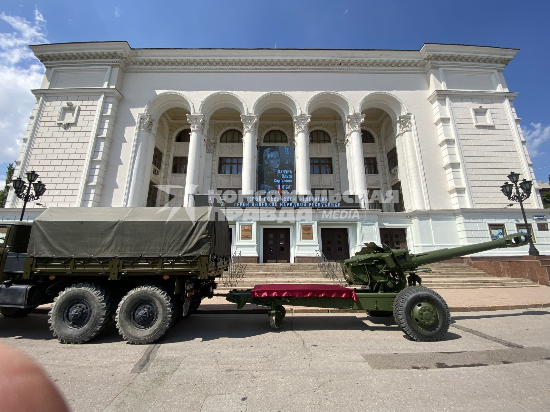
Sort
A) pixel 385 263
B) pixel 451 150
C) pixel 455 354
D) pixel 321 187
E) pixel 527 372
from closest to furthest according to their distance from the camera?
pixel 527 372 < pixel 455 354 < pixel 385 263 < pixel 451 150 < pixel 321 187

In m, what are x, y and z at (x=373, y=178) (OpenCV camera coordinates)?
(9.21, -2.61, 23.61)

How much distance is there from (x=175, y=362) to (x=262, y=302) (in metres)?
2.21

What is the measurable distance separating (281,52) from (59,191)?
64.5 feet

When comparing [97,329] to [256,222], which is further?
[256,222]

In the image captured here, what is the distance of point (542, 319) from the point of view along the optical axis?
6.81 meters

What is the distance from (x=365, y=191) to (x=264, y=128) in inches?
469

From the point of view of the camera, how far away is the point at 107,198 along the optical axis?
17.9 meters

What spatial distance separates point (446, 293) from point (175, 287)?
10599 millimetres

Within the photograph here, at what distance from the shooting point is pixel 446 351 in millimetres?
4656

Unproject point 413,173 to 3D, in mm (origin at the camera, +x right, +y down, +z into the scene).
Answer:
(10317, -2393, 18797)

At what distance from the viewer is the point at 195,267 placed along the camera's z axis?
18.2 feet

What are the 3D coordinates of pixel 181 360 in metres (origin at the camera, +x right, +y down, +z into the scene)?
(-1.60, 2.64, 4.31)

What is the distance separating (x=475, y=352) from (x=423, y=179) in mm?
16324

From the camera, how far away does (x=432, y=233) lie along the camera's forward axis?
1703 cm

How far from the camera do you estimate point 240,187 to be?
22.8 metres

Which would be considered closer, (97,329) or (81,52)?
(97,329)

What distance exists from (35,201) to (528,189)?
3001 cm

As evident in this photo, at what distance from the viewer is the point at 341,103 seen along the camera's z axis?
20.8m

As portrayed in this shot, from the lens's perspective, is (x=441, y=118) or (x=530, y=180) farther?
(x=441, y=118)

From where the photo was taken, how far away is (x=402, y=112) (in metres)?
20.3

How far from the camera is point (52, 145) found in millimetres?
18312

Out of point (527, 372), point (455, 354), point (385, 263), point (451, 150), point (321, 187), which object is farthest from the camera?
point (321, 187)
